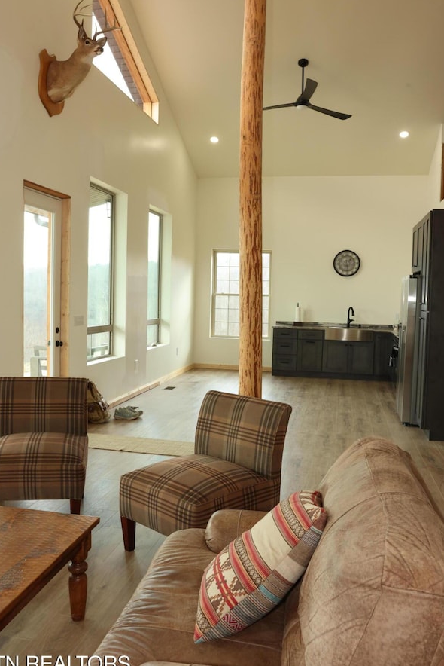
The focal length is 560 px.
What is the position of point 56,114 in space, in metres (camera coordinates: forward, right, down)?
(4.68, -1.39, -1.84)

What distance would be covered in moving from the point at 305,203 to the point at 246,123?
5.83m

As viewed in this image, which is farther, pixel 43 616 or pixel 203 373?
pixel 203 373

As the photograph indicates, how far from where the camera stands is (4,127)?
13.1ft

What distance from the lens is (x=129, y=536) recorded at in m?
2.69

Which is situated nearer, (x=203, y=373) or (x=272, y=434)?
(x=272, y=434)

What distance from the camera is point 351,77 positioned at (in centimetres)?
697

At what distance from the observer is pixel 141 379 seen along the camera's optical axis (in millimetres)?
7182

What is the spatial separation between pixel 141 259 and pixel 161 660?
6020mm

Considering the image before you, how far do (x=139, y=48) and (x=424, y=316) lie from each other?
460cm

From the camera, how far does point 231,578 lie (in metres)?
1.39

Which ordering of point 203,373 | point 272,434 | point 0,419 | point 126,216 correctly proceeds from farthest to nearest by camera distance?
point 203,373 → point 126,216 → point 0,419 → point 272,434

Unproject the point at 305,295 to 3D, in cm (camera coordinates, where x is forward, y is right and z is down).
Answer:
(953, 144, -64)

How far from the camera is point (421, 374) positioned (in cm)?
524

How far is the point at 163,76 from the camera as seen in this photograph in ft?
24.2

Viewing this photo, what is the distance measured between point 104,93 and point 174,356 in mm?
4184

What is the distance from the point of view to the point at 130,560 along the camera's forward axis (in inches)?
104

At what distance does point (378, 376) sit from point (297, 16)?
5.20 meters

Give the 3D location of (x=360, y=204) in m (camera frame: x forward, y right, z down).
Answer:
(9.31, 2.32, -2.14)

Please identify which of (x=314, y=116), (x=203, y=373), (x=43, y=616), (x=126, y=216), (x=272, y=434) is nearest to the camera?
(x=43, y=616)

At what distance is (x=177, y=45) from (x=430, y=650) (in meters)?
7.22

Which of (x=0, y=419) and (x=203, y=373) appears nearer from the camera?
(x=0, y=419)

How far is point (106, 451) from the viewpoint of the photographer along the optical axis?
4459 millimetres
